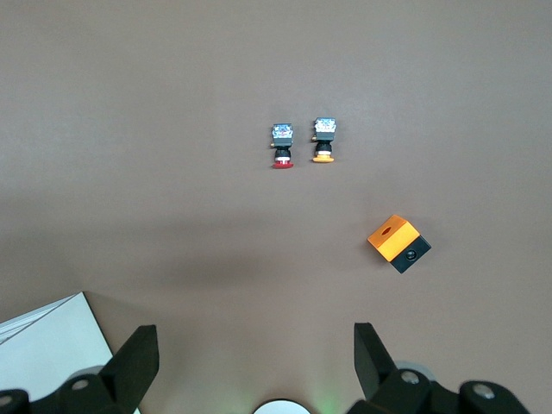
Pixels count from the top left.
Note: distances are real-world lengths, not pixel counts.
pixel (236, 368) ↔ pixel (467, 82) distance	72 centimeters
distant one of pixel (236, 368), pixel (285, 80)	pixel (236, 368)
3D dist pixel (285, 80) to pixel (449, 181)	36 centimeters
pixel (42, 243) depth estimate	67 centimeters
